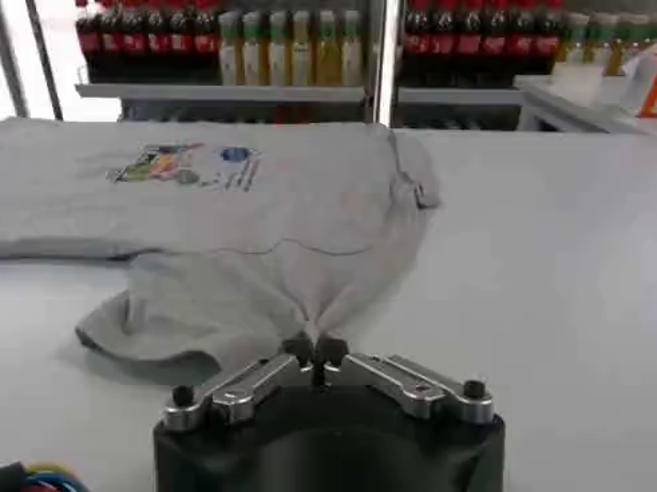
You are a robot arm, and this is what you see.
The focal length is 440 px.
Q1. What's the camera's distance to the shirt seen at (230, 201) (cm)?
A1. 39.8

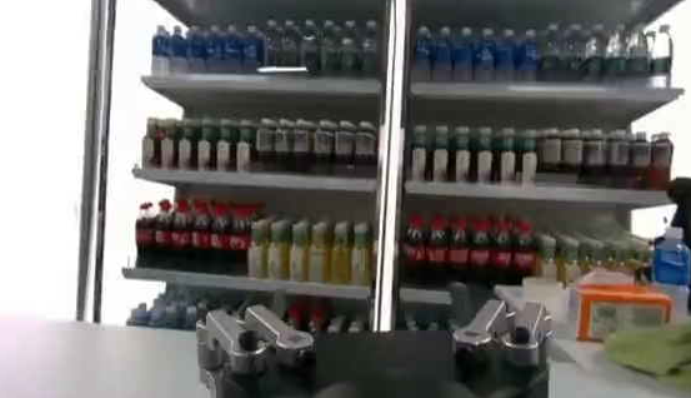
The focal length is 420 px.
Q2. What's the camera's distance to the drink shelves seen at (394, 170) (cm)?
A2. 126.1

